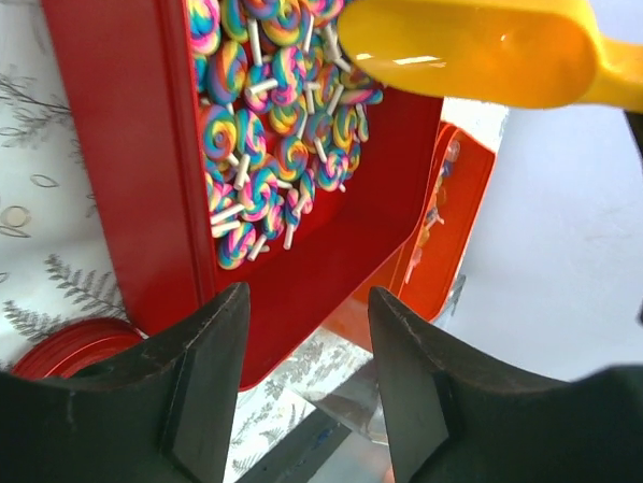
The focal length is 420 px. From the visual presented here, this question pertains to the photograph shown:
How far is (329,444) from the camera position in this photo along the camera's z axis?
49.6cm

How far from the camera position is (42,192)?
0.14 metres

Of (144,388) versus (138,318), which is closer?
(144,388)

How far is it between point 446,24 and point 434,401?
0.18m

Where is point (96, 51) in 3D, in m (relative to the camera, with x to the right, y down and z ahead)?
(-0.060, -0.051, 0.111)

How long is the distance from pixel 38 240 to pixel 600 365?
88.1 cm

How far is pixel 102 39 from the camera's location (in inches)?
4.21

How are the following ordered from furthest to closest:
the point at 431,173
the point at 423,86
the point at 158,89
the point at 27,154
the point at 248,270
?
the point at 431,173
the point at 248,270
the point at 423,86
the point at 27,154
the point at 158,89

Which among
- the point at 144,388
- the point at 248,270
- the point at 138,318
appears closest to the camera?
the point at 144,388

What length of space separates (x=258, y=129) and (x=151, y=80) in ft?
0.31

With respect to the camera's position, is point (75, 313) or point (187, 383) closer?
point (187, 383)

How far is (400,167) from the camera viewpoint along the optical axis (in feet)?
0.94

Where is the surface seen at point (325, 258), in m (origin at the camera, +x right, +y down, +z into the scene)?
(0.002, 0.010, 0.254)

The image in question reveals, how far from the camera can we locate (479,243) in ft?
2.70

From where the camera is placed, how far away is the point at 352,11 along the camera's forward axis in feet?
0.67

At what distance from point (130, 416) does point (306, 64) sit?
193 millimetres

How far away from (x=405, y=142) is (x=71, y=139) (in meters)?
0.20

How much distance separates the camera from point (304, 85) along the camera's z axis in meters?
0.21

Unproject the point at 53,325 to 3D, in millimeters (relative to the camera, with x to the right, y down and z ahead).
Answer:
(-101, 31, 154)

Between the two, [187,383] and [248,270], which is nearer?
[187,383]

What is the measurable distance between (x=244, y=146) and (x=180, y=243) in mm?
73

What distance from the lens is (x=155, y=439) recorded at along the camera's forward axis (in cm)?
6.3

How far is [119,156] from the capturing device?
12.8cm
